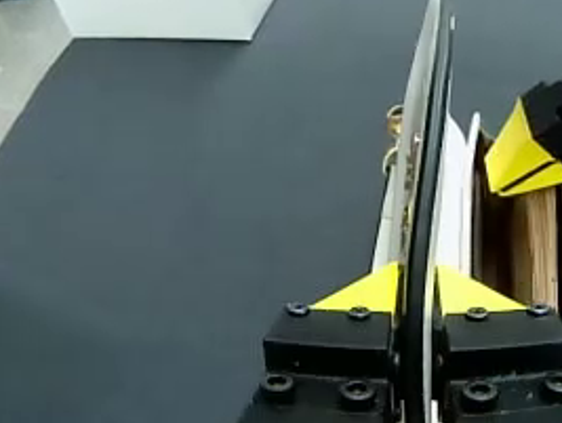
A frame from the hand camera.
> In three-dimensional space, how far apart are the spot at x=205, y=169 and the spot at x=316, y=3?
10.6 in
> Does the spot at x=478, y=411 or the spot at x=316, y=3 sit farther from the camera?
The spot at x=316, y=3
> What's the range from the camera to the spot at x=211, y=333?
13.1 in
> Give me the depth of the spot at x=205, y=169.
16.3 in
